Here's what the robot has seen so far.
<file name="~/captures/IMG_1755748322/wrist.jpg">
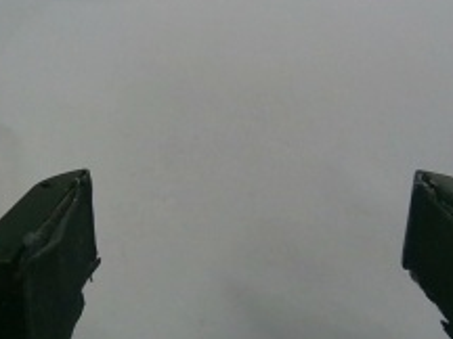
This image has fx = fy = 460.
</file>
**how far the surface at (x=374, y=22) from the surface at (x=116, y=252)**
16.4 cm

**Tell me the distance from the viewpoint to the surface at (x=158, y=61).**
20.6 cm

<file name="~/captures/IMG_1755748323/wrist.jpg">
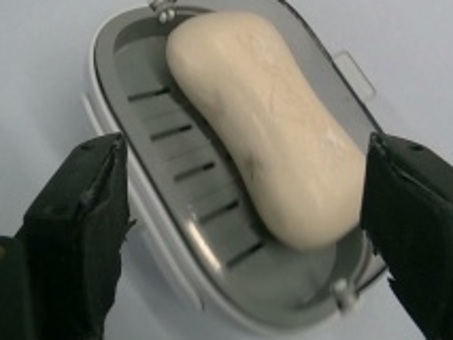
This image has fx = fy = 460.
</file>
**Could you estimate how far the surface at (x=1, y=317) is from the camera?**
5.5 cm

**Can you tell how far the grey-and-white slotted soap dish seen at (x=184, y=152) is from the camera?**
17.0 cm

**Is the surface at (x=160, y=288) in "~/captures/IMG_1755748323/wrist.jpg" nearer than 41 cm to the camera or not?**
Yep

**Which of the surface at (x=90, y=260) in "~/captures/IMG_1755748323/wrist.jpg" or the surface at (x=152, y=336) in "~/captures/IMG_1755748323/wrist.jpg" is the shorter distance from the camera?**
The surface at (x=90, y=260) in "~/captures/IMG_1755748323/wrist.jpg"

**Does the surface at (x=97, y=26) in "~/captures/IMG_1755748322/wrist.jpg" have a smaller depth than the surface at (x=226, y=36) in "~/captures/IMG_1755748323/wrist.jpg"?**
Nope

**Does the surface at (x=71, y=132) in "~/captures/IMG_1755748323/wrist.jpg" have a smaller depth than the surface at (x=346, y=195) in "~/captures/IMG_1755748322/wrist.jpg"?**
Nope

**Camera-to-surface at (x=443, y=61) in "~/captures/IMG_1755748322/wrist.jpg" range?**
21.1 cm

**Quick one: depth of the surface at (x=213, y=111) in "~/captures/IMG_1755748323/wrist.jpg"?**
17.2 cm

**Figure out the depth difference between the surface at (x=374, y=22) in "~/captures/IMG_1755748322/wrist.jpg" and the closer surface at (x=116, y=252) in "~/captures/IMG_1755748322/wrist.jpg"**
6.8 cm

